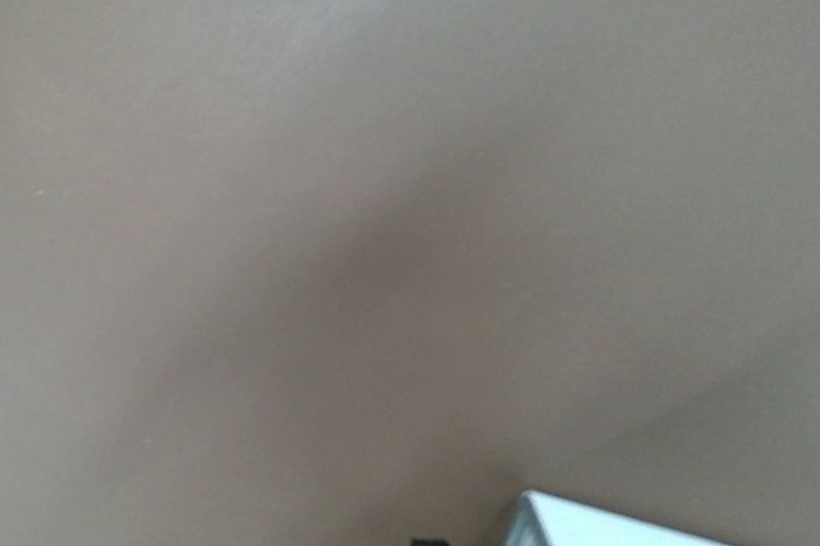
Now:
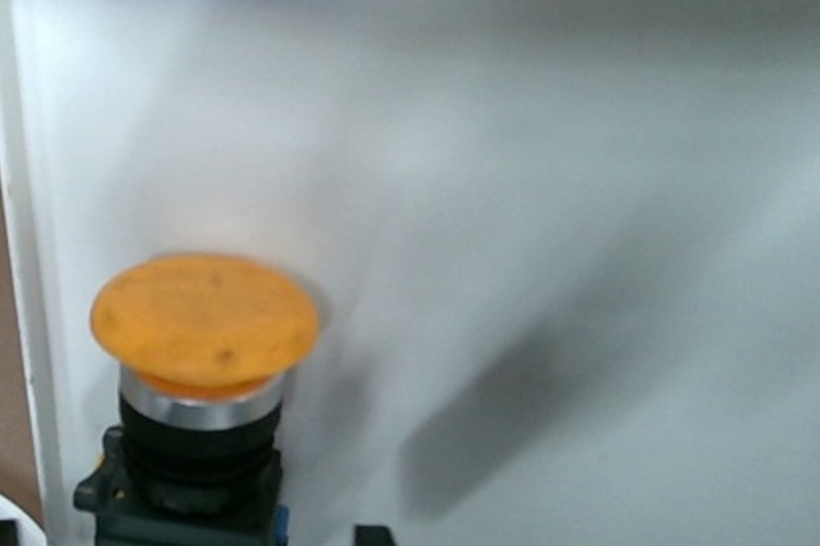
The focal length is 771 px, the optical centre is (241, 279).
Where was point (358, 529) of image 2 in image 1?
on the gripper
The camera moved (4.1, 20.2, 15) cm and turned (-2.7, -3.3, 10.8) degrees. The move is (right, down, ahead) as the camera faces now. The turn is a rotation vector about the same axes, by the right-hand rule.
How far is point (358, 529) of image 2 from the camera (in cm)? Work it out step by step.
Match in image 1: it moves with the camera, so can't triangulate
Depth by eye: about 14.7 cm
